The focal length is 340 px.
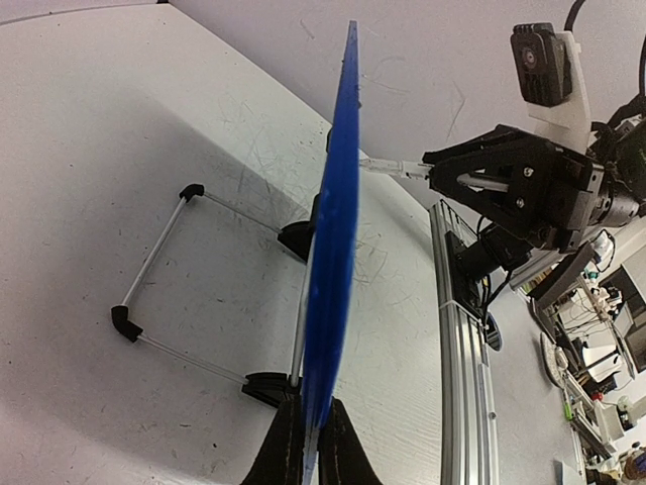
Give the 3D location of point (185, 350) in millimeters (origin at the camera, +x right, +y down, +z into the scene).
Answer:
(-88, 78, 215)

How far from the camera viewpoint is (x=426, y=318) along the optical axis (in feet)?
1.46

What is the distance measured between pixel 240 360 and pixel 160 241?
0.11 m

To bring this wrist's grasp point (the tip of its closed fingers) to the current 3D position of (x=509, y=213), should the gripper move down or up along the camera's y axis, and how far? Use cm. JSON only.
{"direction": "up", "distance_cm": 6.7}

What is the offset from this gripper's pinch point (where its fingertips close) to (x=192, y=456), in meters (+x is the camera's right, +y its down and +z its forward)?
(-0.075, 0.083, 0.078)

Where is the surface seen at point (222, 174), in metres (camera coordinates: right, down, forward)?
(-0.098, -0.066, 0.353)

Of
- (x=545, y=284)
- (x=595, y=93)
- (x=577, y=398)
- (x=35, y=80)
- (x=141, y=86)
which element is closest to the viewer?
(x=35, y=80)

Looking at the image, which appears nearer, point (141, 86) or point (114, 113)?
point (114, 113)

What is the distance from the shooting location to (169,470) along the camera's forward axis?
0.16m

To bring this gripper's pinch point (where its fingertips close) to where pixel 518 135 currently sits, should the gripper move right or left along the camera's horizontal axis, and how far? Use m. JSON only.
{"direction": "right", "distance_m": 0.142}

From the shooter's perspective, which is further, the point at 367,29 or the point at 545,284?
the point at 545,284

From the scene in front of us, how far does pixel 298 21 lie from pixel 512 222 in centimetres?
57.1

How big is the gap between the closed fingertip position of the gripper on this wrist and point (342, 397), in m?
0.20

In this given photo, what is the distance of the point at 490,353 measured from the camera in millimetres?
494

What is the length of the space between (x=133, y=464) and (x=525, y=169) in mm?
298

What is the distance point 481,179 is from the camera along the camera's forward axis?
0.20 meters

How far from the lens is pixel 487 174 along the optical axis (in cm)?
20.4

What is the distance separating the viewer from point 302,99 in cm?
64.7

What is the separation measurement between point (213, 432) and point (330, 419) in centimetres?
15.4

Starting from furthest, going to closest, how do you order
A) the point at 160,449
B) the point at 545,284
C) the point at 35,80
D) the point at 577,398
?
the point at 545,284
the point at 577,398
the point at 35,80
the point at 160,449

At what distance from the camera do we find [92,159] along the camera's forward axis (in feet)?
0.82

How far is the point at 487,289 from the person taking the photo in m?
0.57

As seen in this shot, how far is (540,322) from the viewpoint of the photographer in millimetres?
755

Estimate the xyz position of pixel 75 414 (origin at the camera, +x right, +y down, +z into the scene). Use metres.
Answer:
(-0.134, 0.100, 0.143)

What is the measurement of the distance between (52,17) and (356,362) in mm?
588

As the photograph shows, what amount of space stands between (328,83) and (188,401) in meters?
0.60

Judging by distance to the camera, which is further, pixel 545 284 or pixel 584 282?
pixel 584 282
